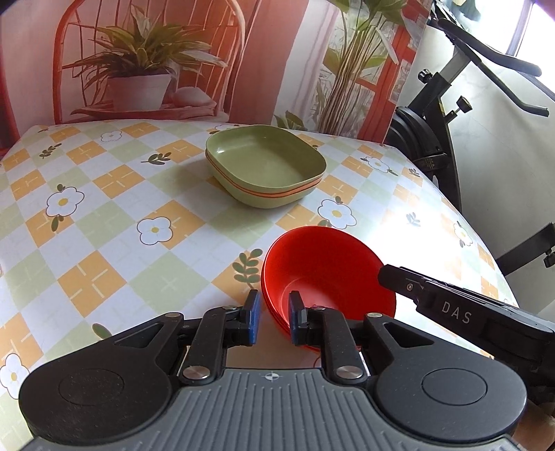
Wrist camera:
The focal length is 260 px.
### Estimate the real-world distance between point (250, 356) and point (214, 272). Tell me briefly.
My estimate is 3.6 inches.

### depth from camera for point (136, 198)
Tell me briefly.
It's roughly 11.4 inches from the lens.

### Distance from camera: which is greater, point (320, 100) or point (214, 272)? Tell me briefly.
Point (320, 100), it's more distant.

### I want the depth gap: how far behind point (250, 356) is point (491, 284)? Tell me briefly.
5.8 inches behind.

